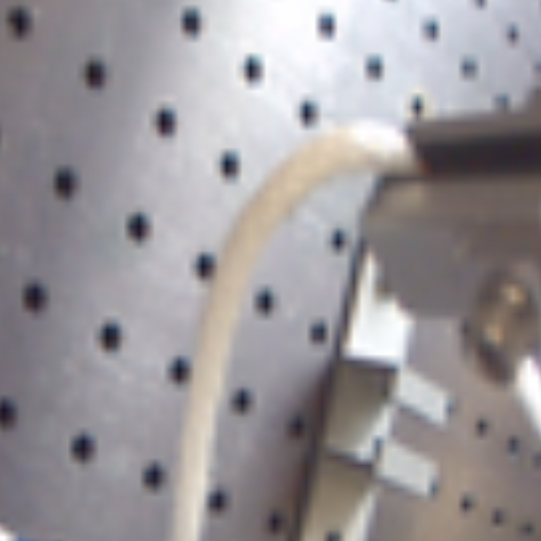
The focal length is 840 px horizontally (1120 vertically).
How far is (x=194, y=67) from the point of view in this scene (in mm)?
246

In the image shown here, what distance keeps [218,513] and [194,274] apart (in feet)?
0.196

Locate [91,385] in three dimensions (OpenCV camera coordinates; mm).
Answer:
(-49, 24, 228)

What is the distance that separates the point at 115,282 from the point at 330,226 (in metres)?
0.083

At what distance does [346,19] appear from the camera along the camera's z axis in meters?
0.285

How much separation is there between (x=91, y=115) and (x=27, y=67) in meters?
0.021

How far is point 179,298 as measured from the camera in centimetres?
24.6

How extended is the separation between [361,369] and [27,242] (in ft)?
0.389

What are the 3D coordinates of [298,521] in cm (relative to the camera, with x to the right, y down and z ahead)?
(1.0, 6.3, 27.7)

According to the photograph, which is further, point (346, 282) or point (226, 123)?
point (346, 282)

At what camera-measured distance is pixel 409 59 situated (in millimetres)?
307

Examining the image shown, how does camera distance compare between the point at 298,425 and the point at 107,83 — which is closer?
the point at 107,83

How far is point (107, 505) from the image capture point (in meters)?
0.232

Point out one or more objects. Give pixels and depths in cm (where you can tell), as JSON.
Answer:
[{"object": "cable", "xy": [218, 298]}, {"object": "fixture", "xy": [361, 449], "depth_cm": 27.4}]

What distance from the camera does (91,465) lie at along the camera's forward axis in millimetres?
229

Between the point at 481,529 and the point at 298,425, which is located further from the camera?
the point at 481,529

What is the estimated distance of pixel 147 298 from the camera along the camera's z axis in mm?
239

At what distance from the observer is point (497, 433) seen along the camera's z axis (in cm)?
35.0
